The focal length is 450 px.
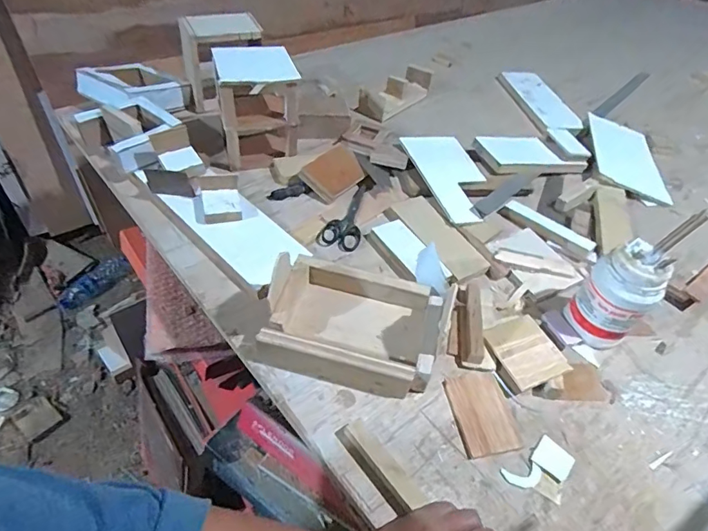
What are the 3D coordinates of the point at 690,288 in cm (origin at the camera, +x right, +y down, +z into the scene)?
(49.8, 3.4, 65.7)

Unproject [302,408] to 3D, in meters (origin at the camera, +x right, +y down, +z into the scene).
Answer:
(-0.056, 0.155, 0.494)

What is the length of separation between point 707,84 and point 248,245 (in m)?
1.39

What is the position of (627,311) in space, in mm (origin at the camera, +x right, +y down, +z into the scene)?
(322, 54, 526)

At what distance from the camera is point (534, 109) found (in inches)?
40.20

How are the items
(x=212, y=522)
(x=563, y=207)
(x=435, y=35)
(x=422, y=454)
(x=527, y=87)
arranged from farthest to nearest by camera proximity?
(x=435, y=35)
(x=527, y=87)
(x=563, y=207)
(x=422, y=454)
(x=212, y=522)

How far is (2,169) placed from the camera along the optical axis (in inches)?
59.03

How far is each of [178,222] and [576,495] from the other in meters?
0.61

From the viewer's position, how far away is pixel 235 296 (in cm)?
58.9

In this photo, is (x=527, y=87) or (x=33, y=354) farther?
(x=33, y=354)

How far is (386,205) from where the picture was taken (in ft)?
2.41

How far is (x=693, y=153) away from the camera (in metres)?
0.96

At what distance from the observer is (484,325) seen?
1.878 feet

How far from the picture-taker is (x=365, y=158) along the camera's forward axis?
787 millimetres

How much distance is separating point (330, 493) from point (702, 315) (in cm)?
56.9

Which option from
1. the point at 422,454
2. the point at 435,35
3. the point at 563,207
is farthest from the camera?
the point at 435,35

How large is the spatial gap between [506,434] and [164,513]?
1.115 ft

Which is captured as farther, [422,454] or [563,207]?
[563,207]

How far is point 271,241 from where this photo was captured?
64.5 centimetres

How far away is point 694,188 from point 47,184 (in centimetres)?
183.6

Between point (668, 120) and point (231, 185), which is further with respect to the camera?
point (668, 120)

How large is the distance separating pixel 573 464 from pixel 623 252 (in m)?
0.24

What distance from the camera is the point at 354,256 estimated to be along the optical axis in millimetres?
658
